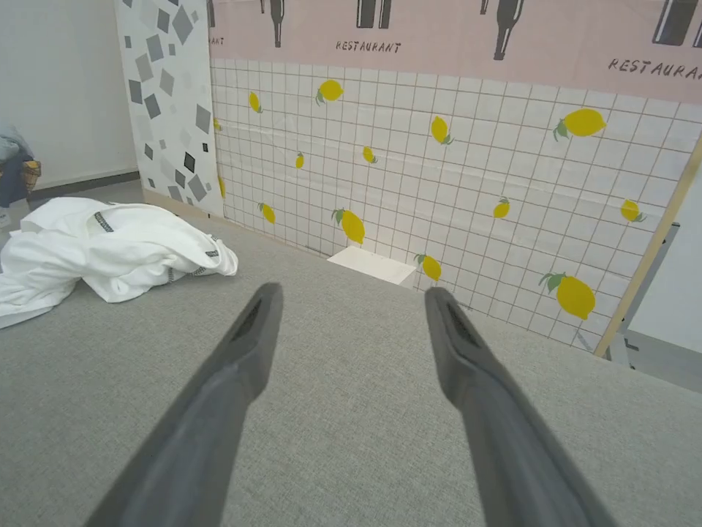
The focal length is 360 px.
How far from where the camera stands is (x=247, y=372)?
8.7 centimetres

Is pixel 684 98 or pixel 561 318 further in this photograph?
pixel 561 318

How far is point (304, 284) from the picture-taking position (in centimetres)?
45.1

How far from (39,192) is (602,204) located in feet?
7.047

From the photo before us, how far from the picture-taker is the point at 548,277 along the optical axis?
0.836 m

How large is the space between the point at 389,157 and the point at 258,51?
20.09 inches

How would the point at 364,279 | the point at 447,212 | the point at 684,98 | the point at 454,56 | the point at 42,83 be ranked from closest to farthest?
the point at 364,279
the point at 684,98
the point at 454,56
the point at 447,212
the point at 42,83

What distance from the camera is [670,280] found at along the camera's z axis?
2.819 feet

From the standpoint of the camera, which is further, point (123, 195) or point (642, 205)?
point (123, 195)

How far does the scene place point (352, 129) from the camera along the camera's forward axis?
0.965 metres

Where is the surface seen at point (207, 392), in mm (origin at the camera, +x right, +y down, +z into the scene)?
(-30, 27, 75)

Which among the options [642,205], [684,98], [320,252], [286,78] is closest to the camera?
[684,98]

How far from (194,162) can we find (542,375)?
4.500 feet

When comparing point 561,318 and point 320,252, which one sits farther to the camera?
point 320,252

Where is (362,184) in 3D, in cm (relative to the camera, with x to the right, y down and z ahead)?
(3.2, -22.1, 101.1)

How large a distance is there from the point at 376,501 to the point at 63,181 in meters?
2.097

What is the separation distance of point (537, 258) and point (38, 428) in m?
0.888

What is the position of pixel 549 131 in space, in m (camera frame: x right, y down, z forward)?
(0.405, -0.269, 0.737)

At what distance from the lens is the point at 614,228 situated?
733 mm

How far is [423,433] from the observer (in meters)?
0.270

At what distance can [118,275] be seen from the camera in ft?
1.236

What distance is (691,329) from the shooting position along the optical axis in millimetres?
871

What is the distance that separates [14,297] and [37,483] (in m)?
0.211
